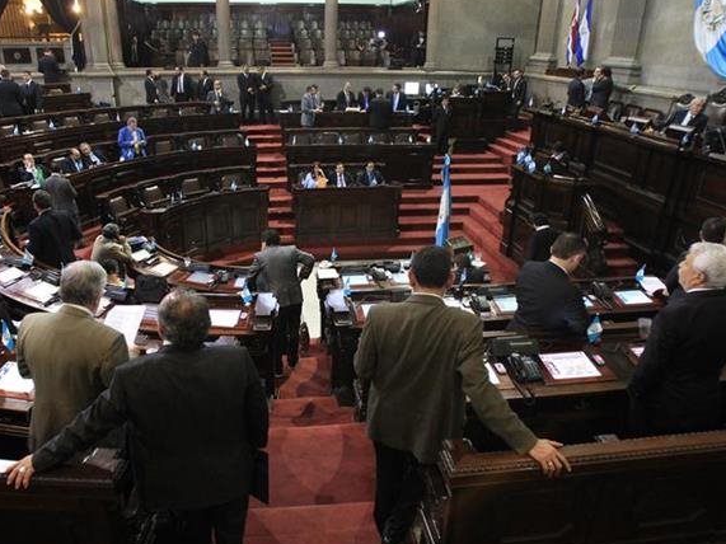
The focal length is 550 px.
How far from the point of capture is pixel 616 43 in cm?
1148

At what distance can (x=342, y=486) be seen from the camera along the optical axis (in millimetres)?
3354

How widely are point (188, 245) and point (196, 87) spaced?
6.31 m

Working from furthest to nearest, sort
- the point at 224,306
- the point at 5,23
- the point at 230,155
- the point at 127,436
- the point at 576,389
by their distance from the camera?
the point at 5,23
the point at 230,155
the point at 224,306
the point at 576,389
the point at 127,436

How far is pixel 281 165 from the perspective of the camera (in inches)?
460

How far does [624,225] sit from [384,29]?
13.6 metres

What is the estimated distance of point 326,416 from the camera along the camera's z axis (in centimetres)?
444

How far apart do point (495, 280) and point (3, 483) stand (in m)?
7.41

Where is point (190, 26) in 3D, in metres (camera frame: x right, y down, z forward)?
(-5.64, -8.01, 17.39)

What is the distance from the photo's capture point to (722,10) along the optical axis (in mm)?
9039

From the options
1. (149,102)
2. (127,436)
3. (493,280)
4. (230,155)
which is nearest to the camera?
(127,436)

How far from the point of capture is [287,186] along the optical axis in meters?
10.8

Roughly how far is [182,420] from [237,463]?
1.02 feet

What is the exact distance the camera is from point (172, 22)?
56.9 ft

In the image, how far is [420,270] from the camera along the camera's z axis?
7.45 ft

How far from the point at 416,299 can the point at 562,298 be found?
143 cm

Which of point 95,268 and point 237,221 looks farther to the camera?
point 237,221

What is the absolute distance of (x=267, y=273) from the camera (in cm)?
508

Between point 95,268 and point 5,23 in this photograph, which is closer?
point 95,268

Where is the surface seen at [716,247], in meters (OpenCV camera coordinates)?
(1.57, -0.11, 2.54)

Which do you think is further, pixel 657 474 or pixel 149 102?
pixel 149 102

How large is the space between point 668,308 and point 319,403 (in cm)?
288

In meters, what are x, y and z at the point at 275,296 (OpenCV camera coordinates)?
(-0.82, 0.23, 5.03)
